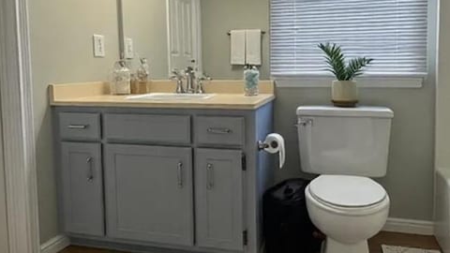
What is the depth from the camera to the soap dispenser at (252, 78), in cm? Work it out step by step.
Opposite edges: (251, 65), (251, 96)
Real size across the line of sight ≈ 17.9 cm
Size in pixels = 96 - 65 = 31 px
Focal length ≈ 350 px
Distance = focal length · real size / size in pixels = 350 · 17.9 / 31 = 202.1 cm
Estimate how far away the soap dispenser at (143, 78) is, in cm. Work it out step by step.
Opposite edges: (142, 57), (142, 93)
Real size across the line of sight ≈ 24.0 cm
Size in pixels = 93 - 57 = 36 px
Distance = focal length · real size / size in pixels = 350 · 24.0 / 36 = 233.3 cm
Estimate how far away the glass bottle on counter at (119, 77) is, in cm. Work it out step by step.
Opposite edges: (120, 59), (120, 95)
Real size across the line of sight ≈ 22.9 cm
Size in pixels = 95 - 59 = 36 px
Distance = focal length · real size / size in pixels = 350 · 22.9 / 36 = 222.6 cm
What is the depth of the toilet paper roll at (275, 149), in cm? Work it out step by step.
Opposite edges: (277, 133), (279, 168)
Real size across the line of sight ≈ 17.8 cm
Size in pixels = √((279 - 277)² + (168 - 133)²) = 35 px
Distance = focal length · real size / size in pixels = 350 · 17.8 / 35 = 178.0 cm
